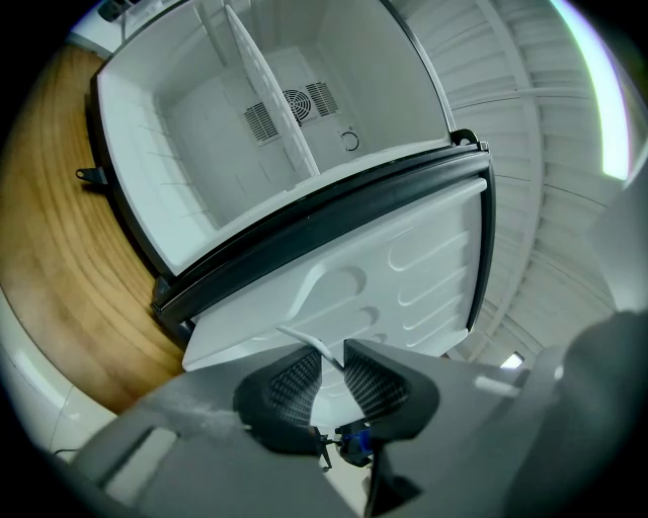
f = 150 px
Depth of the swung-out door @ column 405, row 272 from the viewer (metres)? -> 0.168
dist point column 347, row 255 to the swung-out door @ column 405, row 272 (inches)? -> 3.5
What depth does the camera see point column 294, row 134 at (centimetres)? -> 15.2
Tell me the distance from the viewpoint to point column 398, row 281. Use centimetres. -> 17.1
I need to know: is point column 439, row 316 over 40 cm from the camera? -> No.
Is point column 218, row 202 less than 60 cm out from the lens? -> Yes.
